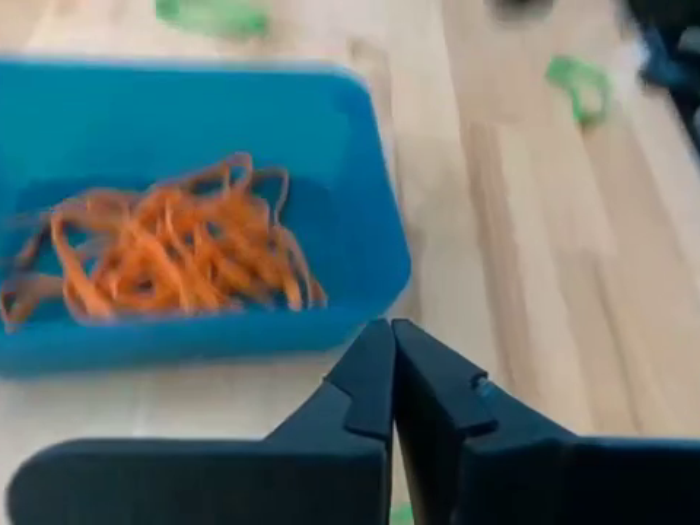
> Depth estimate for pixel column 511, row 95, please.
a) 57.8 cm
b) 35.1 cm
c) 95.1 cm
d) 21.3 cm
b) 35.1 cm
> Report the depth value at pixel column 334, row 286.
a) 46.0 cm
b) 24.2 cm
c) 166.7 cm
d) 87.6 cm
b) 24.2 cm
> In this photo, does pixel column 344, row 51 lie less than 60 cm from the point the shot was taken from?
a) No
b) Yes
b) Yes
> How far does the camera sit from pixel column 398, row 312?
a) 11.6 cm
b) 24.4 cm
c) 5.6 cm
b) 24.4 cm
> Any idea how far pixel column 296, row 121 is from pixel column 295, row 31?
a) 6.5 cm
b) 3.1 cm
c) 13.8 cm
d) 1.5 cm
c) 13.8 cm
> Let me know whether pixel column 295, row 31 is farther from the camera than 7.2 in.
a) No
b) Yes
b) Yes
